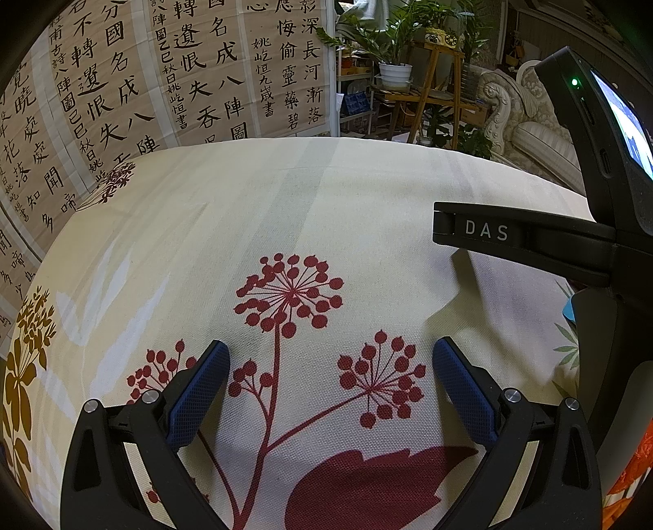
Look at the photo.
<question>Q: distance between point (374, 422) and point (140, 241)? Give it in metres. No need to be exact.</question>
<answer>0.20</answer>
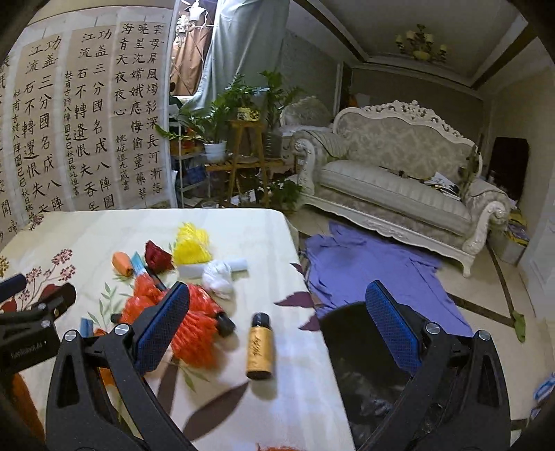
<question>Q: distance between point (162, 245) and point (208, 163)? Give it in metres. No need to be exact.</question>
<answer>1.11</answer>
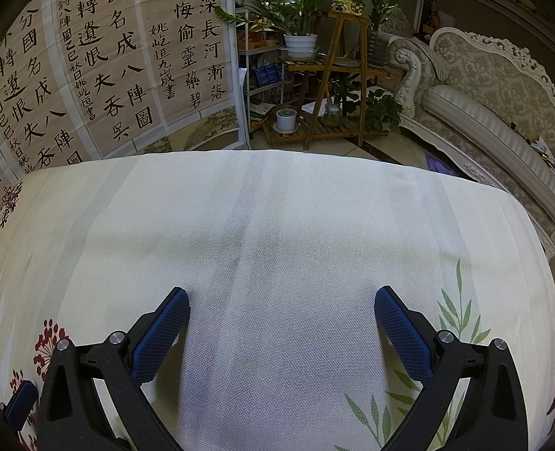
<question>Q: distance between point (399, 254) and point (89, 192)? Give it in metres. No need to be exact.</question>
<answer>0.26</answer>
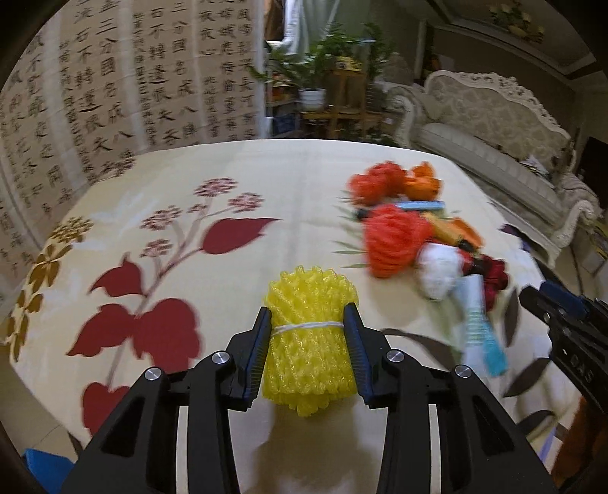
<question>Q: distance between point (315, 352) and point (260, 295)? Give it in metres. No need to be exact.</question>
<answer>0.09</answer>
